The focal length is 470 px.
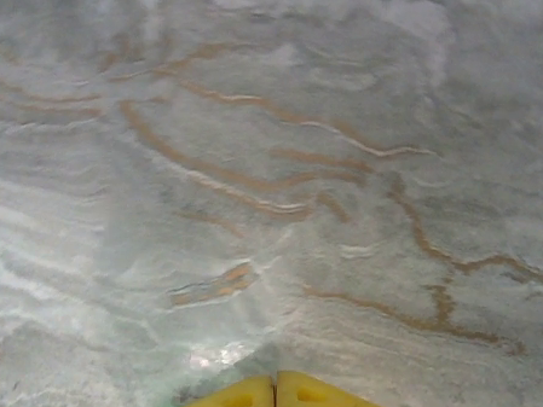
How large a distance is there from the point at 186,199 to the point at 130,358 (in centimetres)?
4.7

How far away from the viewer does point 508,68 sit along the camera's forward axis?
90mm

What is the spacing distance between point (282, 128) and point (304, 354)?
5.2cm

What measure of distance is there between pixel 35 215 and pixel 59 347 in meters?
0.04

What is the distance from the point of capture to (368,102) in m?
0.10

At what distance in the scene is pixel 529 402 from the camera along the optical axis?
96 millimetres

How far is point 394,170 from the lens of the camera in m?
0.10

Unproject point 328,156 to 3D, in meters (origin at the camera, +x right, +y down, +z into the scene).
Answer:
(0.012, -0.010, 0.103)

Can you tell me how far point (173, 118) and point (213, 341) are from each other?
55 mm

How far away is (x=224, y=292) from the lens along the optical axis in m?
0.11

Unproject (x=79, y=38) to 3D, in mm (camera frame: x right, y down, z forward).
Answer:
(-47, -41, 117)

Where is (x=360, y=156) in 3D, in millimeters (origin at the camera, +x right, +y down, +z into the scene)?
(19, -10, 101)

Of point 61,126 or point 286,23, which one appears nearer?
point 286,23

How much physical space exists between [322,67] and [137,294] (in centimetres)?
7.2

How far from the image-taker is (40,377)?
0.14m

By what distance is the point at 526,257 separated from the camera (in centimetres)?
9.3

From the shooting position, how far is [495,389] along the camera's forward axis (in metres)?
0.10

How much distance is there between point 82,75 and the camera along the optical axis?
118mm

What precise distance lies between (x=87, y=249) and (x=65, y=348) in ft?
0.10

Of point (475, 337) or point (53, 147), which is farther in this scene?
point (53, 147)
